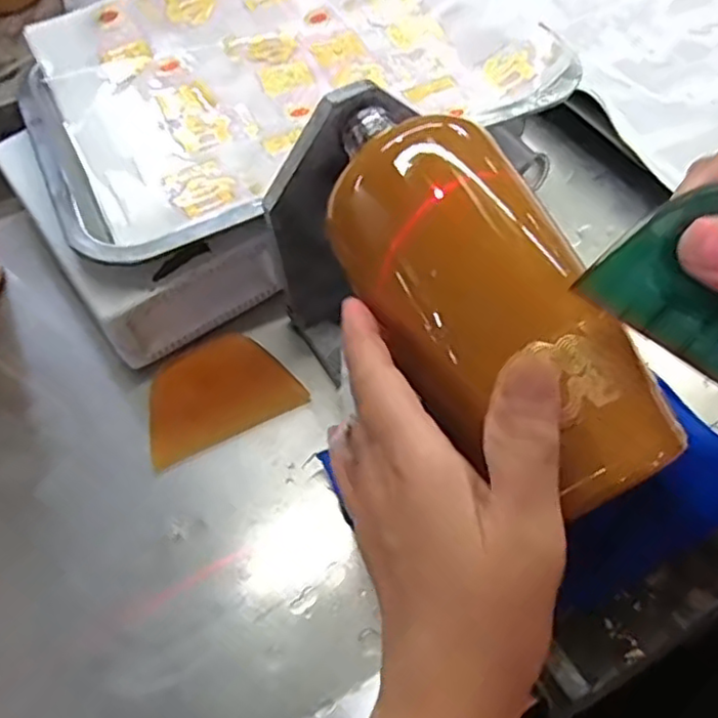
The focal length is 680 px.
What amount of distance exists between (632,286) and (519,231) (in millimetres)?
59

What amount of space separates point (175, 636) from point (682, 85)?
1.538 ft

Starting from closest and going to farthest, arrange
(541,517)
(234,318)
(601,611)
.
(541,517)
(601,611)
(234,318)

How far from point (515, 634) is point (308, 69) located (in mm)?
365

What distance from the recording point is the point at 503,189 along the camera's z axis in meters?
0.277

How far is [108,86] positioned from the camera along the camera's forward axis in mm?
434

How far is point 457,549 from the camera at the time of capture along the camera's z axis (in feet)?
0.655

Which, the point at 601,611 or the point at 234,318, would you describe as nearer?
the point at 601,611

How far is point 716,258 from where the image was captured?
213 mm

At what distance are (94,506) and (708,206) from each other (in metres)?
0.305

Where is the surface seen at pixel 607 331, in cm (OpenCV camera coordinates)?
(8.9, -0.9, 24.0)

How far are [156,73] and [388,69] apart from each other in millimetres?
143

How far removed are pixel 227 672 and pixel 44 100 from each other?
0.343 m

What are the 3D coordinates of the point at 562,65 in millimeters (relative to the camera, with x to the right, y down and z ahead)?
(117, -167, 400)

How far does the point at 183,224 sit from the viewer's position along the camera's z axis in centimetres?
36.5

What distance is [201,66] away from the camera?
445 mm

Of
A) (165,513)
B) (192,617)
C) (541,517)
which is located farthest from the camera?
(165,513)

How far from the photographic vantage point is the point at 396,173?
28.4 cm

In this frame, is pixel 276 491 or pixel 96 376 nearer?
pixel 276 491

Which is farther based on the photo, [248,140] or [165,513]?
[248,140]

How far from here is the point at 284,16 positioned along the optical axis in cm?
46.2

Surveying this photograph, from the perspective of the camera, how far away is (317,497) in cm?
33.5

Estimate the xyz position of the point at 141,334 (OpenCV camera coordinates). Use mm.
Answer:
(-117, -12, 372)
